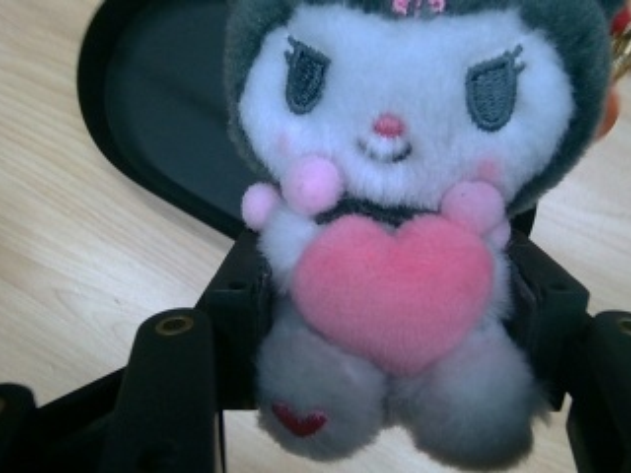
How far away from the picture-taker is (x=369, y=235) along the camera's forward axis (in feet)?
0.25

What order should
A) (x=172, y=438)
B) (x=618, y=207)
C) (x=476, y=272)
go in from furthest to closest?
(x=618, y=207) > (x=476, y=272) > (x=172, y=438)

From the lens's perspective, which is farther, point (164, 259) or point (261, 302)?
point (164, 259)

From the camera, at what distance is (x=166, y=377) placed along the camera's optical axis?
0.06m

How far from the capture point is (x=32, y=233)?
300 millimetres

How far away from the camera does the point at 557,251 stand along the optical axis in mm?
268

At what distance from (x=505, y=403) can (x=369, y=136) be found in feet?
0.17

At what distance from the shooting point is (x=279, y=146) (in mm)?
85

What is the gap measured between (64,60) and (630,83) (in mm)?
382

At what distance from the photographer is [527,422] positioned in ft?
0.23

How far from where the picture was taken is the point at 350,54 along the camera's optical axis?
76mm

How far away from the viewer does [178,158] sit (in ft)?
0.95

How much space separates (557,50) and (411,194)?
0.04 meters

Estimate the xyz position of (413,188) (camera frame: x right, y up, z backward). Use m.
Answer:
(0.018, 0.009, -0.079)

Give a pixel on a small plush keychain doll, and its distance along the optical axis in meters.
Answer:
(389, 198), 0.081 meters

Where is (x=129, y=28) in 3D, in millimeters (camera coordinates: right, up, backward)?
(-125, 140, -295)

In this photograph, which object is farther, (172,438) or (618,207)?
(618,207)

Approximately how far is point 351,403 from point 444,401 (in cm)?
1.6
